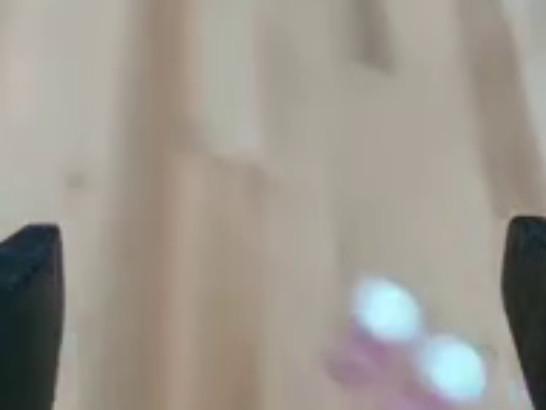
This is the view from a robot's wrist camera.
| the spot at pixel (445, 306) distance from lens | 19.8 inches |
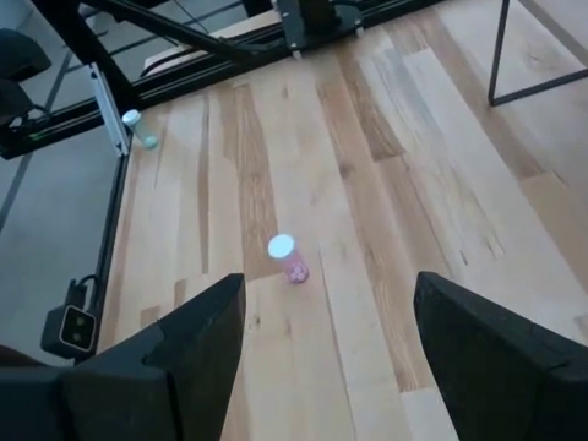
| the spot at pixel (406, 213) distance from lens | 17.0 inches |
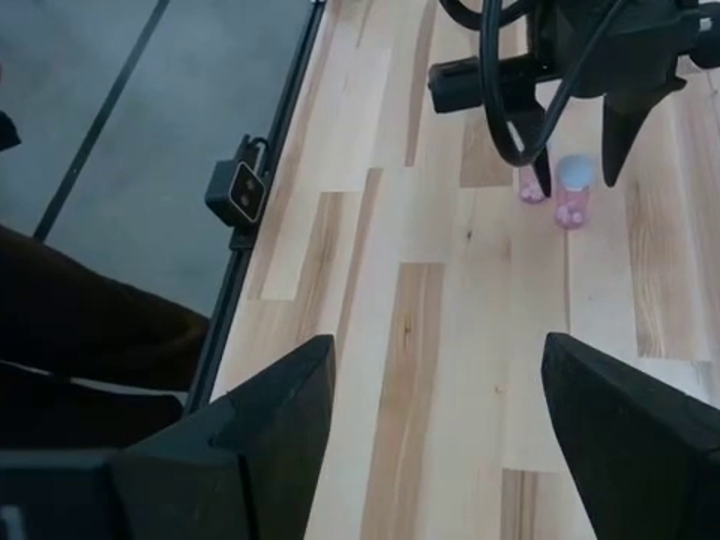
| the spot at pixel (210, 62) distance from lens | 82.9 inches |
